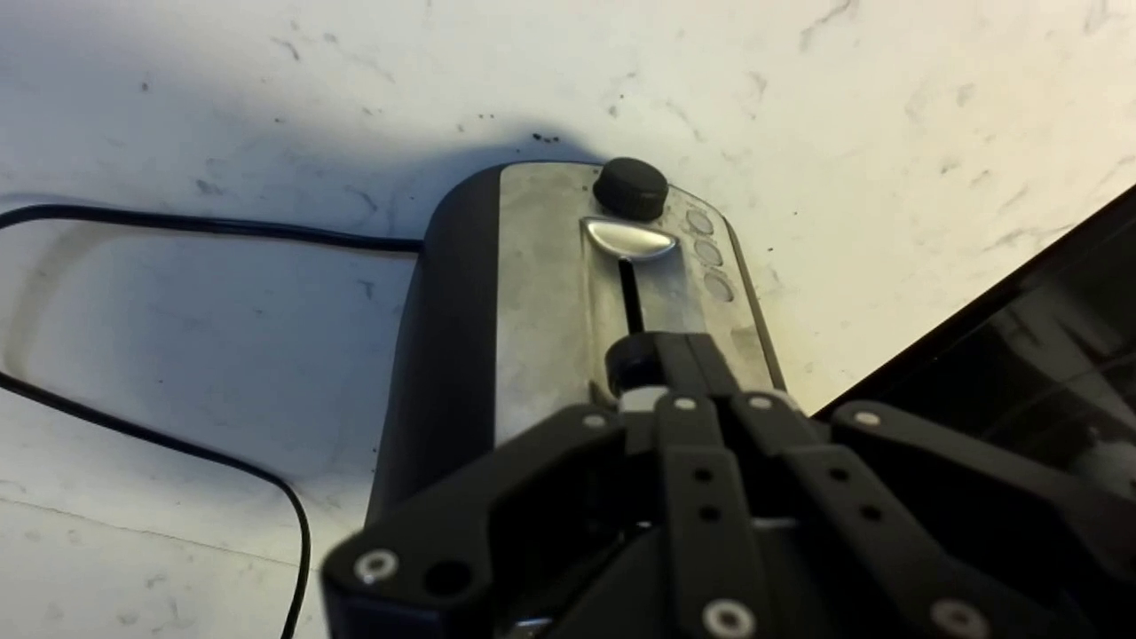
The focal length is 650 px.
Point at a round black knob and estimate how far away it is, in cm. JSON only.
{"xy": [628, 189], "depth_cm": 24.5}
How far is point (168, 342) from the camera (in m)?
0.36
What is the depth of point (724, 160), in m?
0.29
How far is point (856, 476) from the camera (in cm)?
9.7
